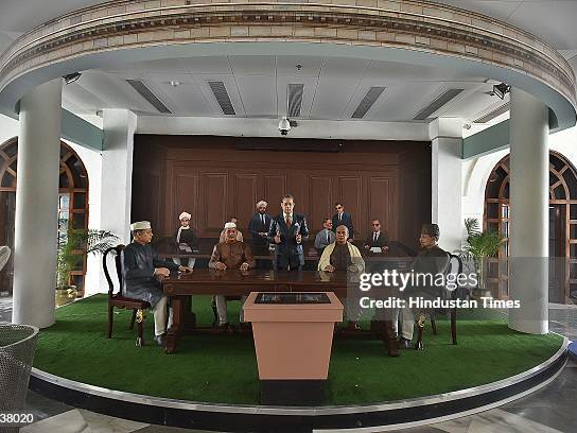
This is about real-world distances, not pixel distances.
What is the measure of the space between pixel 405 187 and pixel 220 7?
6.40 metres

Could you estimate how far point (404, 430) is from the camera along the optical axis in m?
3.18

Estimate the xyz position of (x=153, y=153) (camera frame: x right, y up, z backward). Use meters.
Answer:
(-2.78, 1.30, -9.12)

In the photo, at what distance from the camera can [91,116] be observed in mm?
8743

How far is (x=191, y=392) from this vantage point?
11.3ft

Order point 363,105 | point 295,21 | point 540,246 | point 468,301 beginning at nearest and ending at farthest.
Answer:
point 295,21 → point 468,301 → point 540,246 → point 363,105

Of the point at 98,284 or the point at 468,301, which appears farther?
the point at 98,284

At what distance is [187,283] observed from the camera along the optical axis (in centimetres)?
432

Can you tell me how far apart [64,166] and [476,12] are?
7.71 metres

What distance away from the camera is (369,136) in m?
9.23

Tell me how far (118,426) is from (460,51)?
14.3 feet

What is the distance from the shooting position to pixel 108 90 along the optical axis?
724 cm

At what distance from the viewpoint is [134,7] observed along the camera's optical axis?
13.5 ft

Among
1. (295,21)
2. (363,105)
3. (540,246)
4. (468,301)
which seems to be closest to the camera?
(295,21)

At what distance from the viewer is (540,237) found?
19.1 feet

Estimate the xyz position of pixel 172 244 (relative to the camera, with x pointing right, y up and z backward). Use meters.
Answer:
(-2.35, -0.57, -8.98)

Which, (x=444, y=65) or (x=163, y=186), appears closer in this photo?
(x=444, y=65)

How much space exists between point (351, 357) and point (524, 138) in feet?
12.4

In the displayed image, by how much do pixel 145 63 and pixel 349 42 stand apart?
3182mm

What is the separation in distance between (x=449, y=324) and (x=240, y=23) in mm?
4049

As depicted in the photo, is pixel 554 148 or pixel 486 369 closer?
pixel 486 369

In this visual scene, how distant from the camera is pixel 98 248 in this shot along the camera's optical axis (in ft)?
25.7

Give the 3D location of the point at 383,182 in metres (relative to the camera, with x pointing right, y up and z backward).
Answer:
(2.01, 0.73, -9.37)
